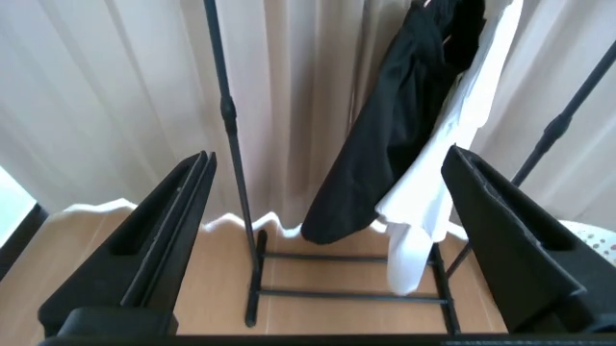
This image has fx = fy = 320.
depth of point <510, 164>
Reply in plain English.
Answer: Roughly 1068 millimeters from the viewpoint.
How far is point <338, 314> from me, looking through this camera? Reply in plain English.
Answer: Its depth is about 1185 millimeters.
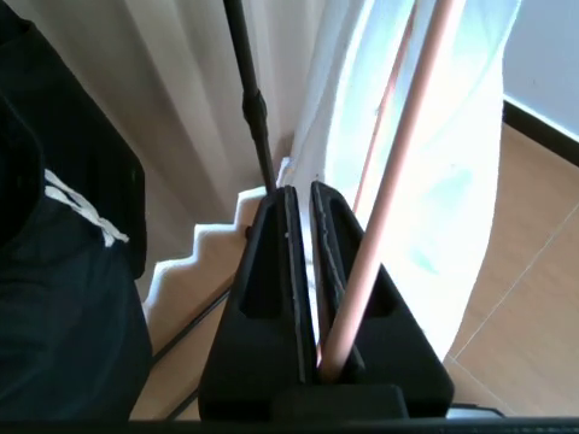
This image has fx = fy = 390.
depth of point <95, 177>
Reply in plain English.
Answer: Roughly 480 millimeters from the viewpoint.
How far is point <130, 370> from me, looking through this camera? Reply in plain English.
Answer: Its depth is about 537 millimeters.
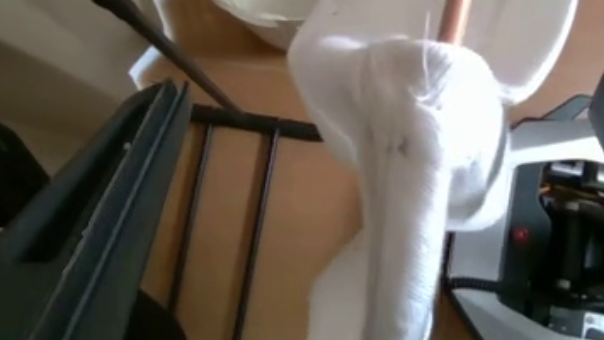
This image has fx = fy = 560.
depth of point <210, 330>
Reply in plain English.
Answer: Roughly 1322 millimeters from the viewpoint.
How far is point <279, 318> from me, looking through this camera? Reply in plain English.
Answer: Its depth is about 1296 millimeters.
